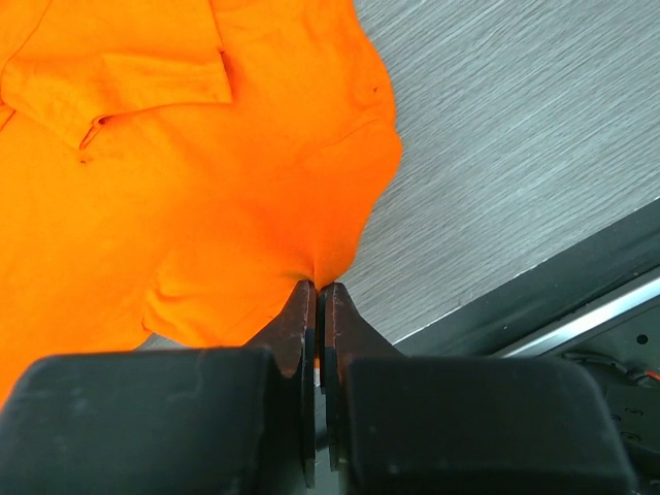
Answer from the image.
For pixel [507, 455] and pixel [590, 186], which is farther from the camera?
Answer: pixel [590, 186]
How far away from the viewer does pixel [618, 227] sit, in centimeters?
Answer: 25.0
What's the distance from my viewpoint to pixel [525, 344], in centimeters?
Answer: 27.0
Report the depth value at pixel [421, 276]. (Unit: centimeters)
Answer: 27.3
